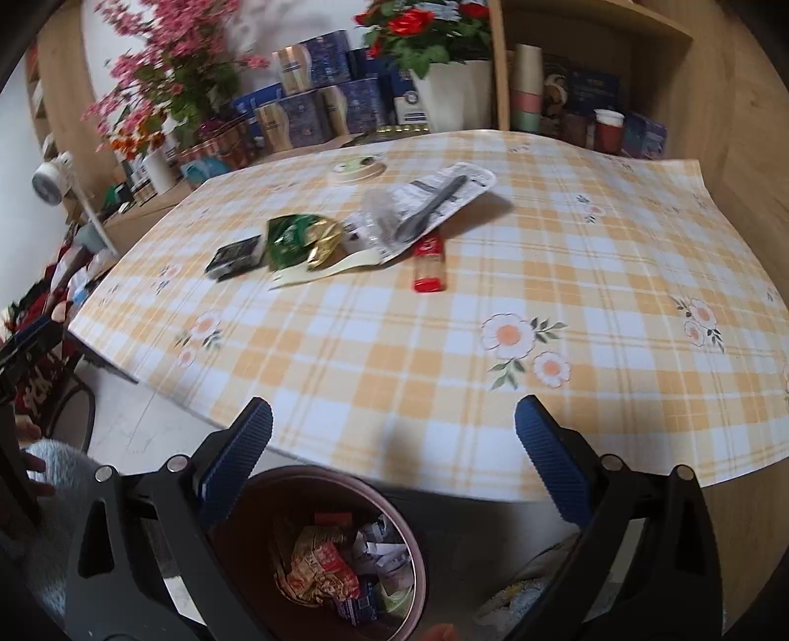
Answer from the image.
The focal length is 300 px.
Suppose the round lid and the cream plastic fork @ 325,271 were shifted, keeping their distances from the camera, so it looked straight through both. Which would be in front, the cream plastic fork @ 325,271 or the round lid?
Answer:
the cream plastic fork
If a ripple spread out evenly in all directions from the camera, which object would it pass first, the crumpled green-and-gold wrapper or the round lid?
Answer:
the crumpled green-and-gold wrapper
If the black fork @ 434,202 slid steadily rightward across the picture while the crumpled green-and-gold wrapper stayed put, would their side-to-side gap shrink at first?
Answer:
no
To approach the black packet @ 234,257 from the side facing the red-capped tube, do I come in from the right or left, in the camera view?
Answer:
right
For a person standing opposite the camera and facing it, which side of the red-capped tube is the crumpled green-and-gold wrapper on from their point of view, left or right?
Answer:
right
